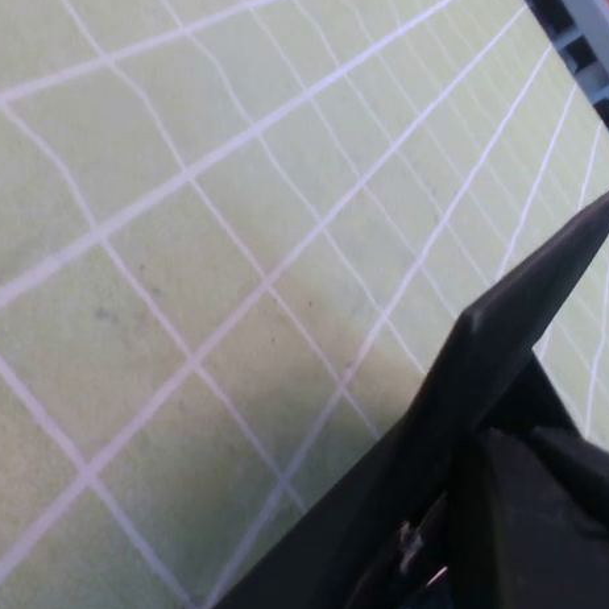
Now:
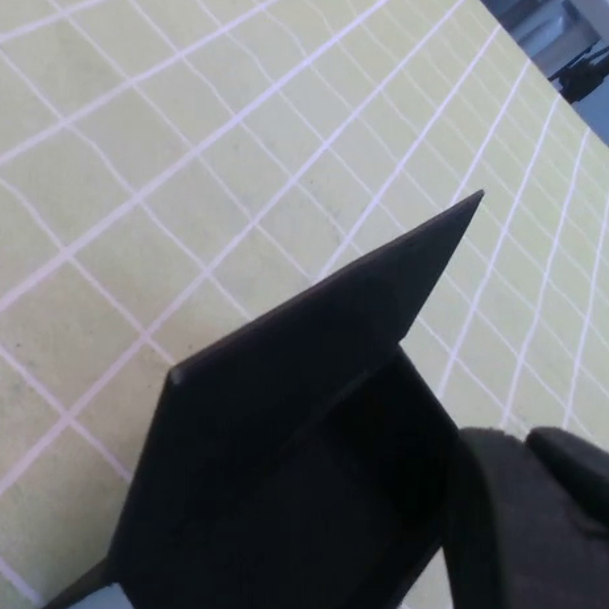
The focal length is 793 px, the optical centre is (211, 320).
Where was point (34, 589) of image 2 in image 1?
[165, 564]
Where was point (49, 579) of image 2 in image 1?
[179, 553]
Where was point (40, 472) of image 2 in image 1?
[167, 421]
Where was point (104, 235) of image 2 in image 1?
[225, 162]
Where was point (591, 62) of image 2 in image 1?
out of view
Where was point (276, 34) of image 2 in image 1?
out of view
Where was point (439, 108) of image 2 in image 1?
[510, 109]
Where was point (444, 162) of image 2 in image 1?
[519, 163]
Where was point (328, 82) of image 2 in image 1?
[419, 56]
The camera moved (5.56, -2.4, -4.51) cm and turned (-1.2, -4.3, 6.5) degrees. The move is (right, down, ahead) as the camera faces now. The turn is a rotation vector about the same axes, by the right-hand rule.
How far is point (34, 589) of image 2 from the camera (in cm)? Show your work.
In image 1: (165, 564)
Lens distortion: small
Corrected for the turn = (165, 564) rotated by (1.2, 4.3, -6.5) degrees = (251, 546)
Shift in x = 251 - 34 = 217 px
Pixels from centre = 251 - 211 = 40 px
Depth = (focal length · move right - pixels from centre · move ahead) / shift = (793 · 5.56 - 40 · (-4.51)) / 217 = (4409.08 - (-180.4)) / 217 = 4589.48 / 217 = 21.1 cm
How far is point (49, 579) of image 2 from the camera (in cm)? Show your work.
In image 1: (179, 553)
Lens distortion: small
Corrected for the turn = (179, 553) rotated by (1.2, 4.3, -6.5) degrees = (264, 534)
Shift in x = 264 - 49 = 215 px
Pixels from centre = 264 - 211 = 53 px
Depth = (focal length · move right - pixels from centre · move ahead) / shift = (793 · 5.56 - 53 · (-4.51)) / 215 = (4409.08 - (-239.03)) / 215 = 4648.11 / 215 = 21.6 cm
